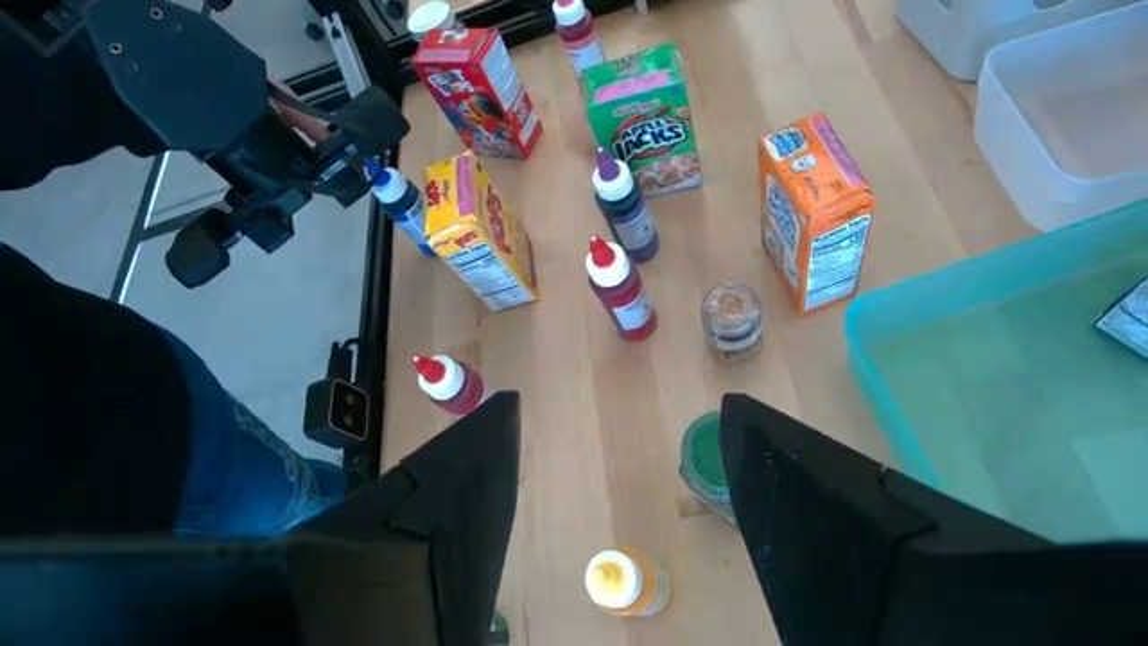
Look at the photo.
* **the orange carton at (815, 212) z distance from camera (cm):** 32.5
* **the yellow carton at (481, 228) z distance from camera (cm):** 41.0
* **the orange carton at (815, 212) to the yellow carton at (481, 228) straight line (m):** 0.217
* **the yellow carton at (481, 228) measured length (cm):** 13.5
